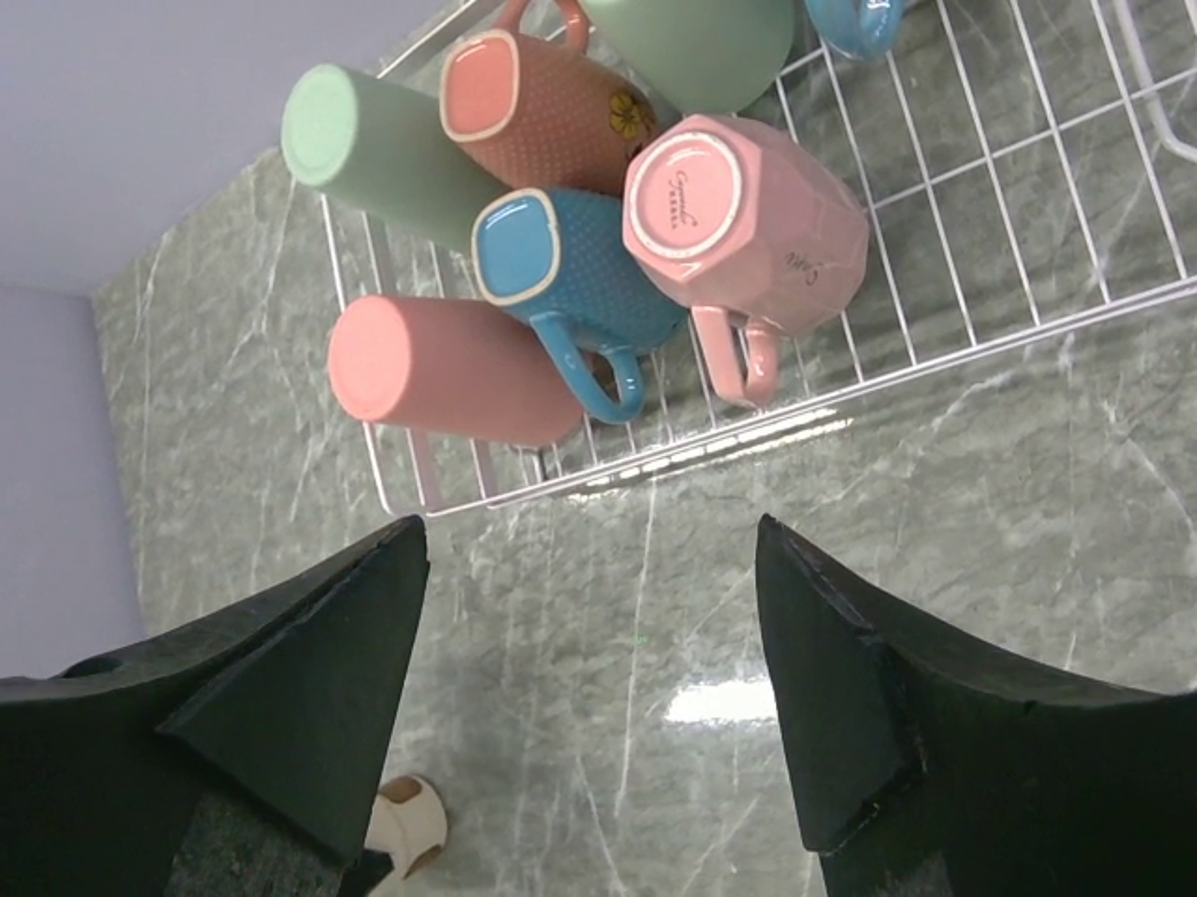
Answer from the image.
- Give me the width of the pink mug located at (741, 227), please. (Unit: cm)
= 7.8
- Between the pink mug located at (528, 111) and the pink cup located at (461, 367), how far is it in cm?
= 12.2
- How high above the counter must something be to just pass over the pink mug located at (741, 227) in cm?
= 15.8
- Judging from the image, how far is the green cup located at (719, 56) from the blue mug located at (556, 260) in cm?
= 12.6
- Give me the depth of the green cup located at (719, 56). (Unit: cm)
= 33.9
